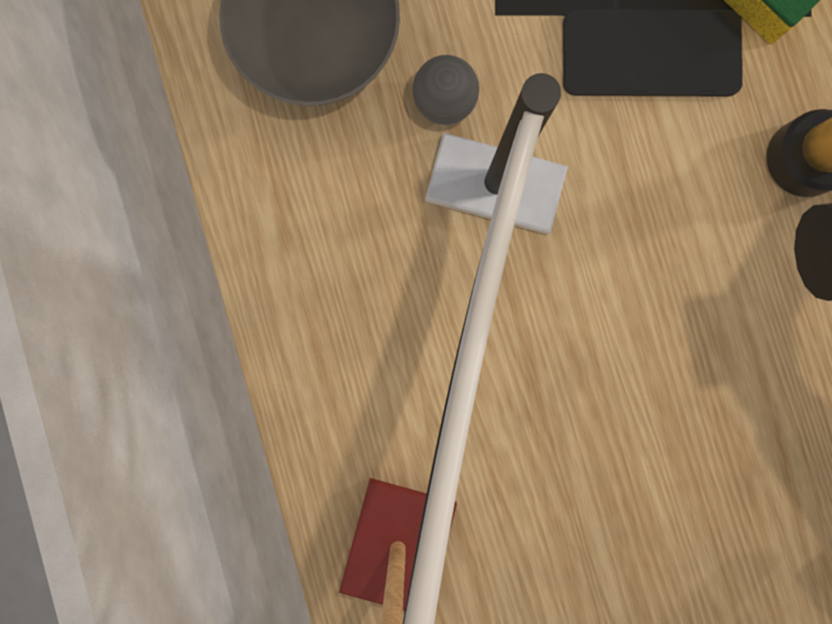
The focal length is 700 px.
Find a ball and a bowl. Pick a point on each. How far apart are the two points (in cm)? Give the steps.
Ball: at (445, 89), depth ~ 57.1 cm
Bowl: at (309, 45), depth ~ 62.4 cm
Gap in the image plane ~ 13.0 cm
Depth gap = 62.4 - 57.1 = 5.3 cm
Distance = sqrt(gap in the image plane**2 + depth gap**2) = sqrt(13.0**2 + 5.3**2) = 14.0 cm
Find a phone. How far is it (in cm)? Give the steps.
Pixel: (652, 53)
Edge pixels: (563, 52), (742, 53)
Apparent size = sqrt((742 - 563)**2 + (53 - 52)**2) = 179 px
Actual size ~ 15.7 cm
Depth = focal length * actual size / apparent size = 700 * 15.7 / 179 = 61.4 cm
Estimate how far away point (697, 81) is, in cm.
61.8
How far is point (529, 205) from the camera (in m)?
0.607
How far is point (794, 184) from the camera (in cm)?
60.0
